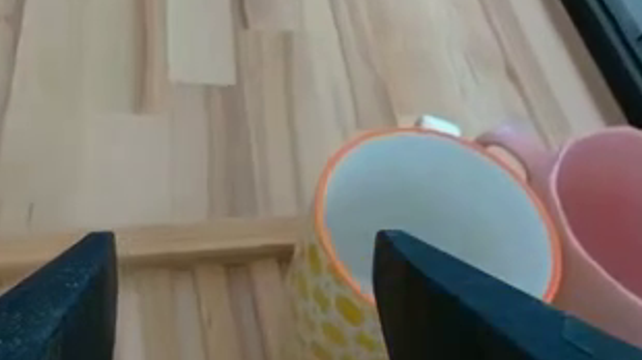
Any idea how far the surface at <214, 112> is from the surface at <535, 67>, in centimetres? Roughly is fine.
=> That's roughly 23cm.
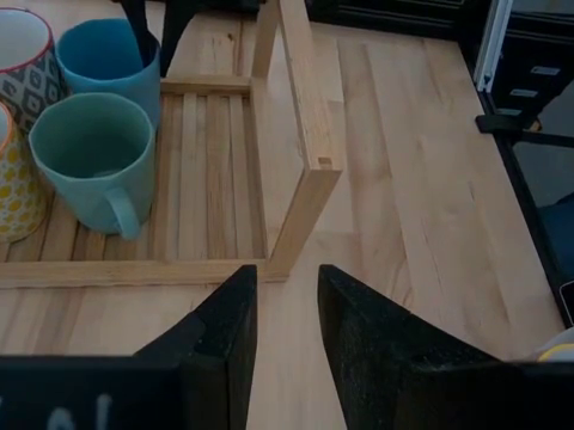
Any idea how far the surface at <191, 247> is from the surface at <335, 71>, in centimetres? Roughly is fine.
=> That's roughly 32cm.
